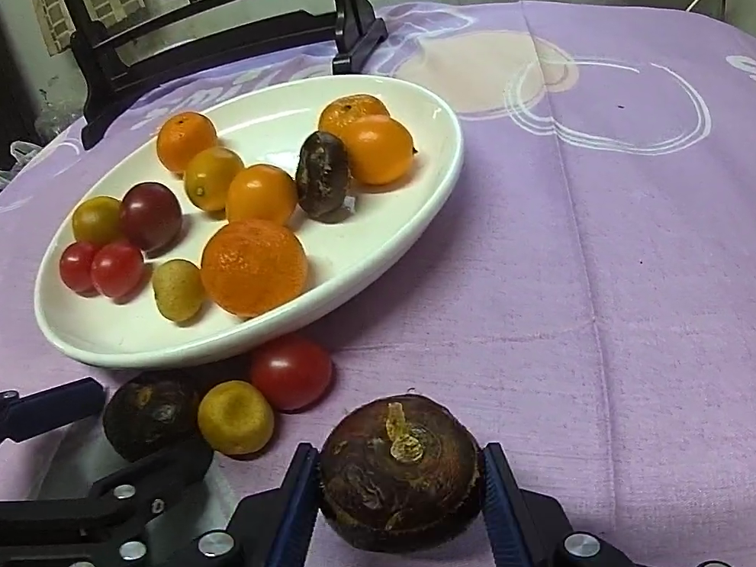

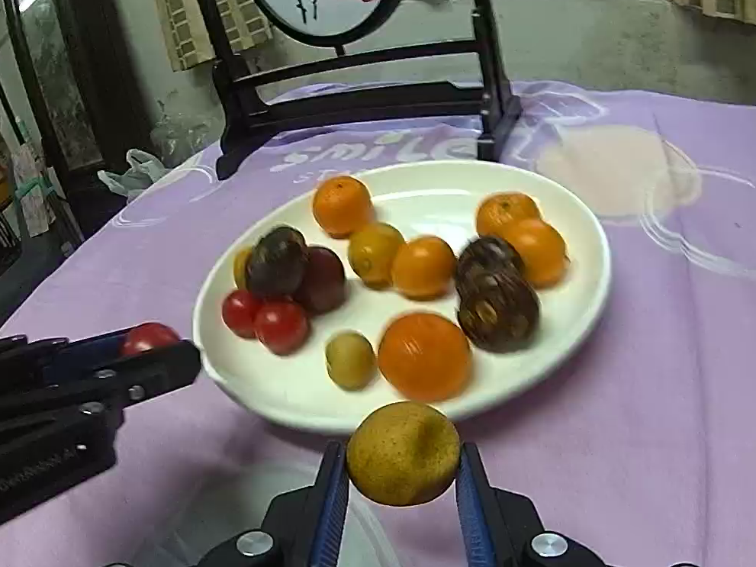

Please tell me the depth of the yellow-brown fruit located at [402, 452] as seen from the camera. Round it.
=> approx. 11 cm
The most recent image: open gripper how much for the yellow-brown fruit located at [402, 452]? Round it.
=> approx. 3 cm
